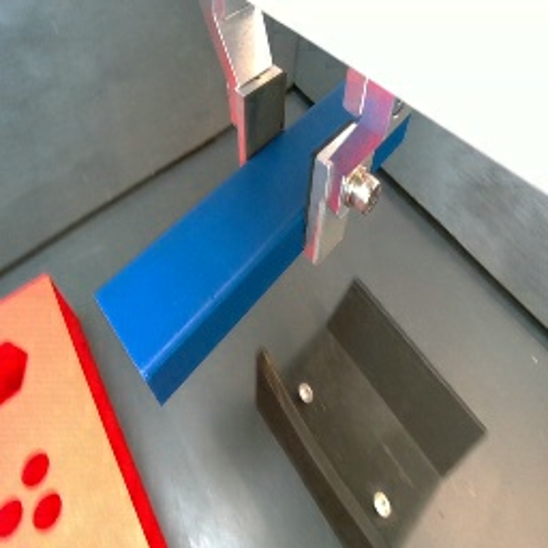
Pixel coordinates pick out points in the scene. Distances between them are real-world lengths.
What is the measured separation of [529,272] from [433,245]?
0.080 m

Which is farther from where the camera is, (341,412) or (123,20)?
(123,20)

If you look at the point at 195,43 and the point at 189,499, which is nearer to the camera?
the point at 189,499

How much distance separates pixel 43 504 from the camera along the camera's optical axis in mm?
186

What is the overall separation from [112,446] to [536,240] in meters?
0.357

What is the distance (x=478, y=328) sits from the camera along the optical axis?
0.296 meters

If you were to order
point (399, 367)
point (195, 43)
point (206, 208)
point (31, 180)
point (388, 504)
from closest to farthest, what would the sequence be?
point (206, 208) → point (388, 504) → point (399, 367) → point (31, 180) → point (195, 43)

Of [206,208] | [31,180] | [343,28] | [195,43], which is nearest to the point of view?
[343,28]

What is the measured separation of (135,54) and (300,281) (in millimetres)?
230

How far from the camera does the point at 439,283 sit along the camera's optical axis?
314 millimetres

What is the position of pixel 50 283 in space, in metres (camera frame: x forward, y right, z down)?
(0.241, -0.157, 0.004)

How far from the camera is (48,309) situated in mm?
232

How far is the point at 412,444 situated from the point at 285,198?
0.619 feet

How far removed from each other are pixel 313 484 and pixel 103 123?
0.985 ft

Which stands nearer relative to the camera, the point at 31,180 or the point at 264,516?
the point at 264,516

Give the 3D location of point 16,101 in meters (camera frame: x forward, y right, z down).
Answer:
(0.284, -0.215, -0.112)

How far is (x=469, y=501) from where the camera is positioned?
9.37 inches

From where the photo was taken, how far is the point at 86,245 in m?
0.316

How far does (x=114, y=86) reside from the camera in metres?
0.319

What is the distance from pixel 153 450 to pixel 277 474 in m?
0.092

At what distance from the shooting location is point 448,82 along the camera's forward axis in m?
0.065

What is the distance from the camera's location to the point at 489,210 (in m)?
0.310

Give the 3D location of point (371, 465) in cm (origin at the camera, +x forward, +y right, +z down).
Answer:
(23.9, 7.4, 10.2)
